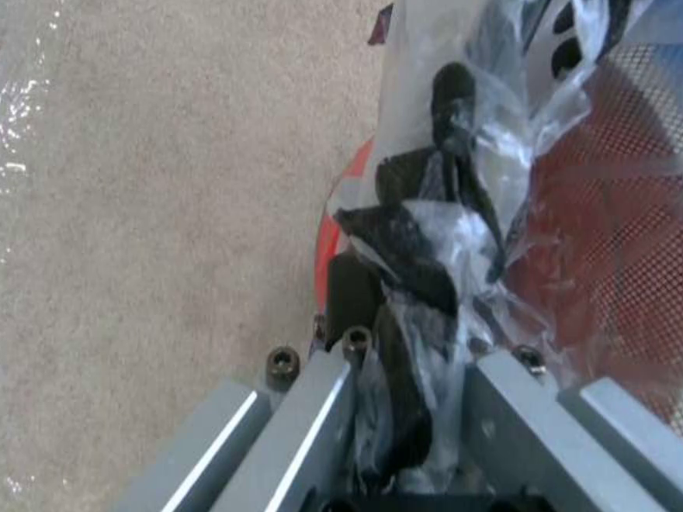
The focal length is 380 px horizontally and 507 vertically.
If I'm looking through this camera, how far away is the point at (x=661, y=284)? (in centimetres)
Approximately 17.8 centimetres

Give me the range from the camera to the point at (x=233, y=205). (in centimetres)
Approximately 40.1 centimetres

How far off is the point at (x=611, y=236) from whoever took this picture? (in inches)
Approximately 7.6 inches

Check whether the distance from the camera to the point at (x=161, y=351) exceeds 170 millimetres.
Yes

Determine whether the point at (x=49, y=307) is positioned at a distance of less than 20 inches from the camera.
Yes

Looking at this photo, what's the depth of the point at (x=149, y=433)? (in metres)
Approximately 0.374 metres

